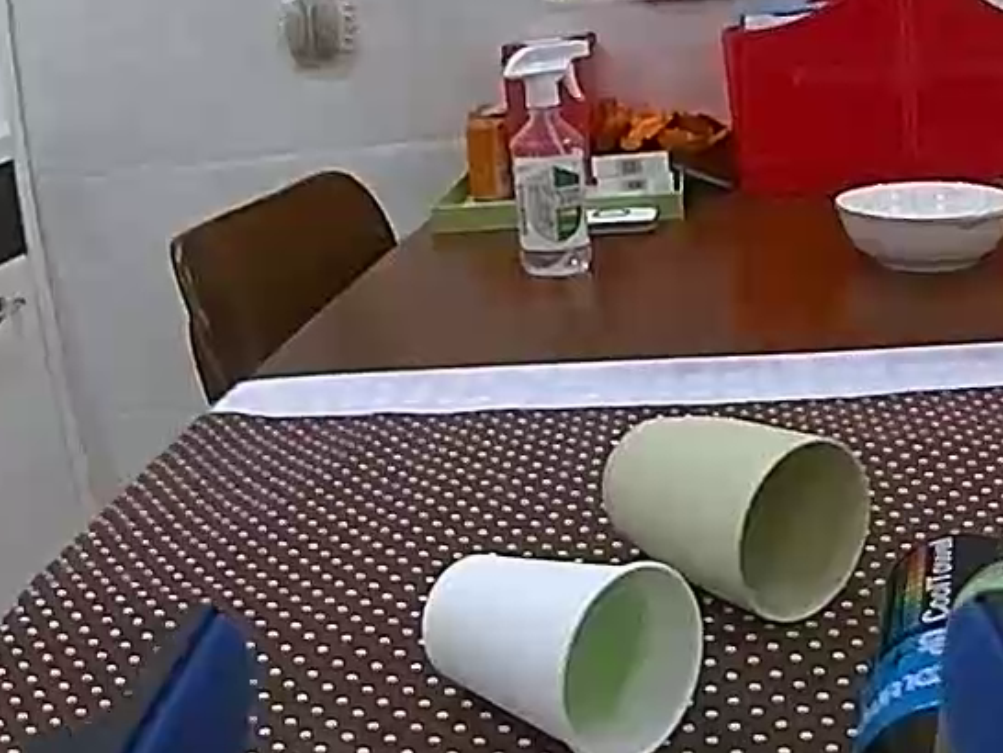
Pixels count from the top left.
Q1. Pick the item nearer the photo's left edge: the white cup at <535, 630> or the pale green cup at <697, 489>?
A1. the white cup

Q2. If you removed whichever of the pale green cup at <697, 489> or the white cup at <535, 630> is further left in the image, which would remain?
A2. the pale green cup

Q3. Looking at this photo directly, which side of the picture is the white bowl at <923, 224> on, left or right?
A3. right

Q4. To push the white bowl at <923, 224> out of the shot without it ever being centred, should the camera turn right or left?
A4. left

Q5. A horizontal line sweeps up the photo from the bottom edge. Which of the pale green cup at <697, 489> or the white cup at <535, 630> does it touch first?
A5. the white cup

